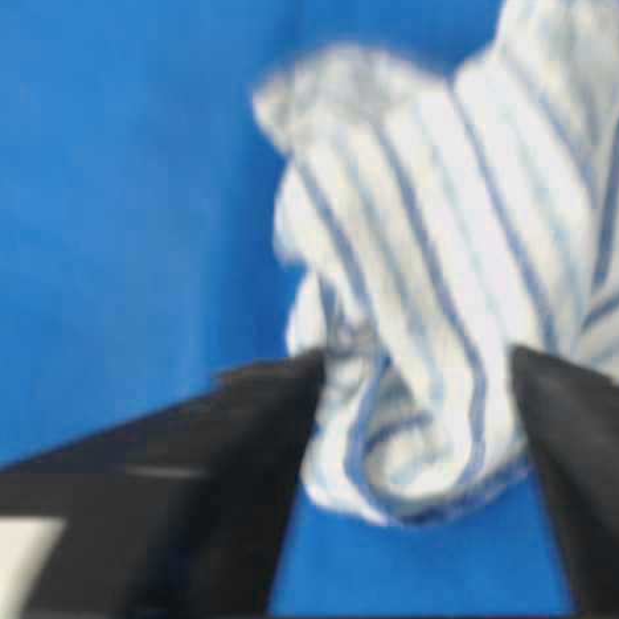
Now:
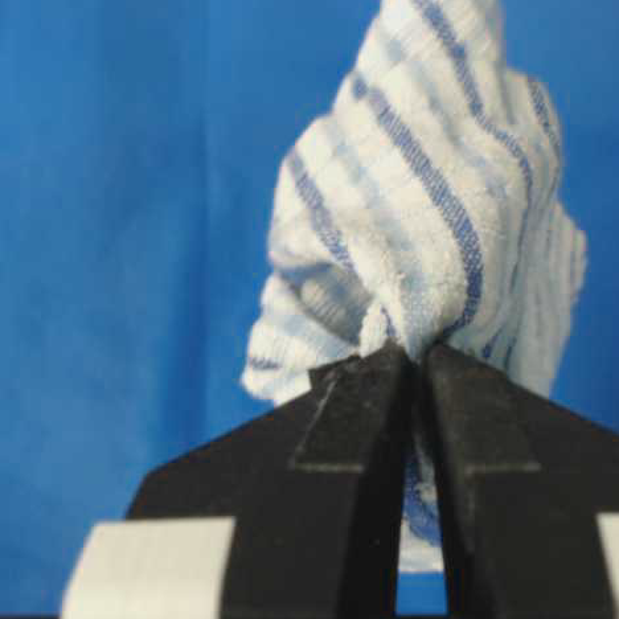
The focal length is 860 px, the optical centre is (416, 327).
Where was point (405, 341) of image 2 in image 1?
moved
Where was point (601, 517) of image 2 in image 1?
on the gripper
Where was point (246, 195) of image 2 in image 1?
out of view
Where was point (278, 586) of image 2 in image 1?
on the gripper
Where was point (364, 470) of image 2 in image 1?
on the gripper
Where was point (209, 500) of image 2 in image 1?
on the gripper
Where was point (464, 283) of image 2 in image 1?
moved
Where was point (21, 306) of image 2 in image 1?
[66, 56]
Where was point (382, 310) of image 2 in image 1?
moved
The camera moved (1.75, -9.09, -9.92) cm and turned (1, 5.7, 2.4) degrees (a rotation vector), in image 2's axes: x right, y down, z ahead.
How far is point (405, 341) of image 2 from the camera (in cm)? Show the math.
Match in image 1: it moved, so can't triangulate
Depth by eye ≈ 13.7 cm
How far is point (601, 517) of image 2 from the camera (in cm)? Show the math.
Match in image 1: it moves with the camera, so can't triangulate
Depth by eye ≈ 7.9 cm
